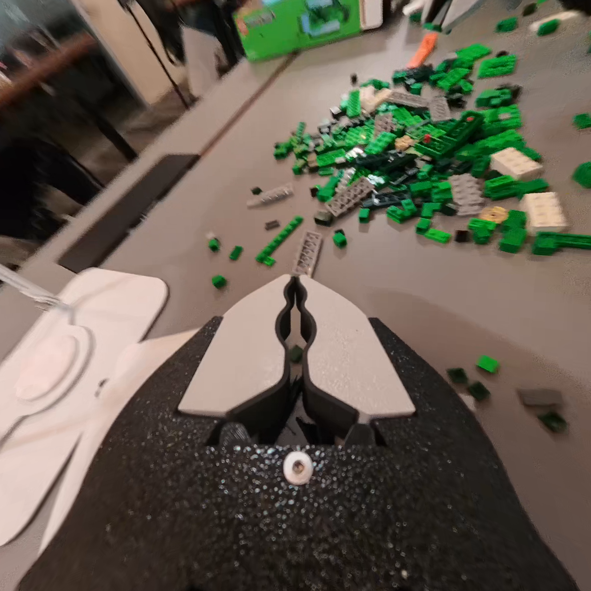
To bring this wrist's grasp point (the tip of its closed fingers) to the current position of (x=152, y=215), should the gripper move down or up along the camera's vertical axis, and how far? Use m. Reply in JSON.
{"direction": "up", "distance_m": 0.103}

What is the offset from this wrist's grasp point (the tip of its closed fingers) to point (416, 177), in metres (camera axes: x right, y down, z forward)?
(0.113, -0.102, 0.088)

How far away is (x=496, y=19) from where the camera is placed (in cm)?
33.7

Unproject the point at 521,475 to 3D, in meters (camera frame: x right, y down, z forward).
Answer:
(0.108, 0.085, 0.118)

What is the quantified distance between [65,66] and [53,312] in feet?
5.009

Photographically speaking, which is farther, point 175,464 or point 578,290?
point 578,290

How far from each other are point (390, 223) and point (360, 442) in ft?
0.654

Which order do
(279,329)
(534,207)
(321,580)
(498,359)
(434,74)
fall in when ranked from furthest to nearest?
1. (434,74)
2. (534,207)
3. (498,359)
4. (279,329)
5. (321,580)

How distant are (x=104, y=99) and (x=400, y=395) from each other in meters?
4.486

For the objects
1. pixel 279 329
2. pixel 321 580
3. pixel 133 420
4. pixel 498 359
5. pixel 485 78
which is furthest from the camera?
pixel 485 78

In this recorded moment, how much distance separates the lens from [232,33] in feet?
7.166

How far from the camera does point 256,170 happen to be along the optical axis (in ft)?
1.077

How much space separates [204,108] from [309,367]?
2.069 feet

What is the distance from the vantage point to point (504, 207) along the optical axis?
0.628 feet

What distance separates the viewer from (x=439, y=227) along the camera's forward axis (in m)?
0.200

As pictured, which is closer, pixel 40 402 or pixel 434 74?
pixel 40 402

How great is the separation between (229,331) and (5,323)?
0.416 metres

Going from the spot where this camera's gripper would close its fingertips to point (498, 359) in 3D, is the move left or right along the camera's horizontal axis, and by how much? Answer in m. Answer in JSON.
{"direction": "right", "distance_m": 0.117}

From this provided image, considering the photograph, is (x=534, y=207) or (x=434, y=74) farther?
(x=434, y=74)

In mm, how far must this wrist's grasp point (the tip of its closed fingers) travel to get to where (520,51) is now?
400

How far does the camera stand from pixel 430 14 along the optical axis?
19.2 cm

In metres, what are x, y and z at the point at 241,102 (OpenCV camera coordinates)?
(-0.103, -0.364, 0.468)

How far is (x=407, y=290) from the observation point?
7.14 inches

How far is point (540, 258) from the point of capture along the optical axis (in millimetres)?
165

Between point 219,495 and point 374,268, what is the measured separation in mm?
181

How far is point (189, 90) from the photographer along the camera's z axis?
10.337ft

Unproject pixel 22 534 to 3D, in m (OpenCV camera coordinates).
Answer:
(-0.190, 0.166, 0.173)
